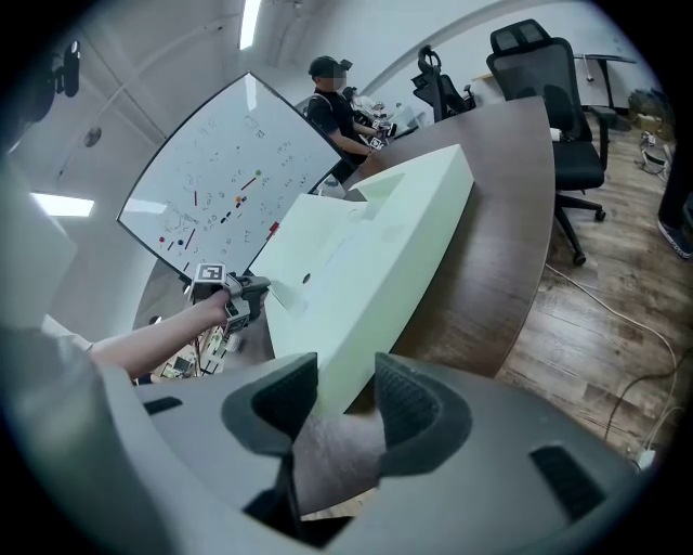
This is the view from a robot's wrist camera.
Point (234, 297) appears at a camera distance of 12.4in.
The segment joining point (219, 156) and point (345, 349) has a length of 43.9in.
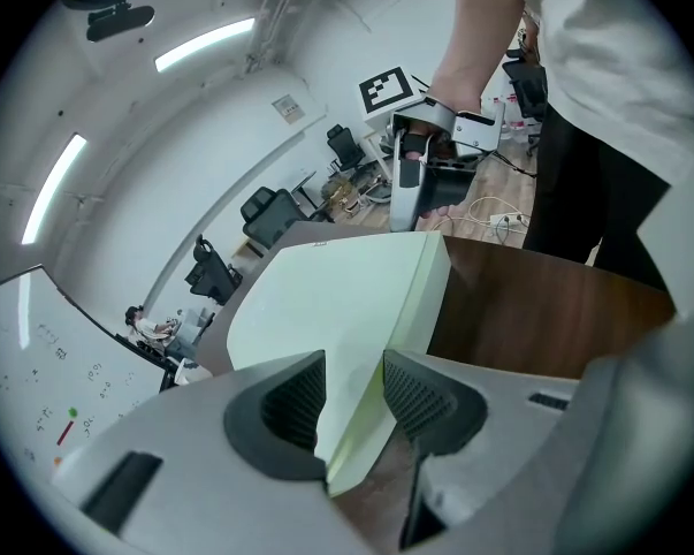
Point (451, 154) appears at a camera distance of 5.5in.
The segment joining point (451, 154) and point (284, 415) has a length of 9.6in.
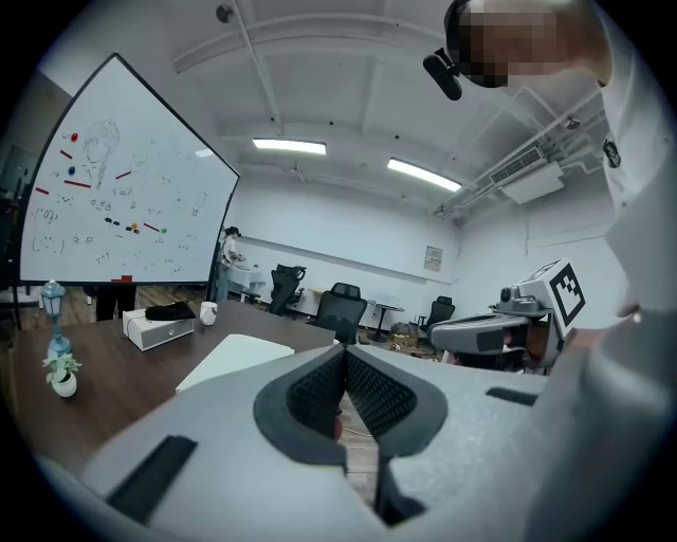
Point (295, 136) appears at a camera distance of 93.4in.
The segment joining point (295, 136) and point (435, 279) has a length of 165.4in.
